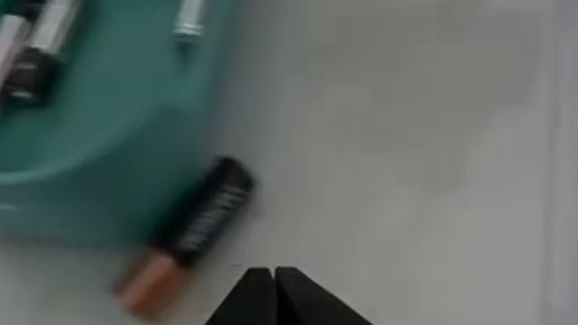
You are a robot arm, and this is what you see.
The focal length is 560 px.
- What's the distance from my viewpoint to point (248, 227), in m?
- Roughly 0.160 meters.
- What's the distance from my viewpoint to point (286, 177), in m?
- Roughly 0.167 meters.
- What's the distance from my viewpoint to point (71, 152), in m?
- Roughly 0.173 meters.
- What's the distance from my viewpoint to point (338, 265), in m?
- Roughly 0.153 meters.
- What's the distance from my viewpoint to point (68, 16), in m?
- Roughly 0.188 meters.
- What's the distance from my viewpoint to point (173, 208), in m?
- Roughly 0.153 meters.
